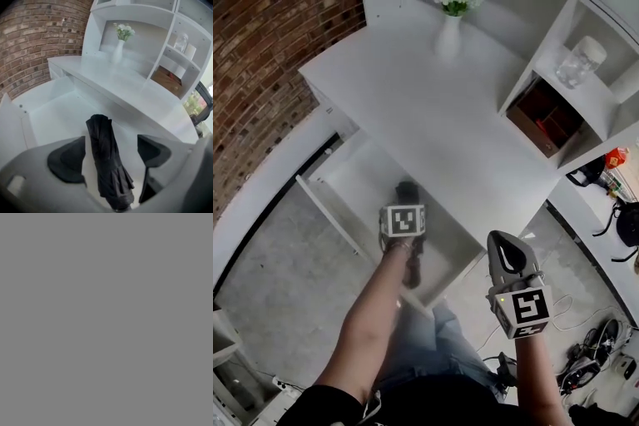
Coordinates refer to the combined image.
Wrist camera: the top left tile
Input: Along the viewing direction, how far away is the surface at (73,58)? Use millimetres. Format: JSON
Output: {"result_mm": 376}
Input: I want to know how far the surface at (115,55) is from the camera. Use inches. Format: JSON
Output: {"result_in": 15.9}
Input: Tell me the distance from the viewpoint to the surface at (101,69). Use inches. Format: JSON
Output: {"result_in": 9.4}
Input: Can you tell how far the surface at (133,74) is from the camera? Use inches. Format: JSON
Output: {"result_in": 12.9}
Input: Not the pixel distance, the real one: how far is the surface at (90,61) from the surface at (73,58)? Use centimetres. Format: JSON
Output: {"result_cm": 19.2}
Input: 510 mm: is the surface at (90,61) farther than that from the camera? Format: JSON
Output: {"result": false}
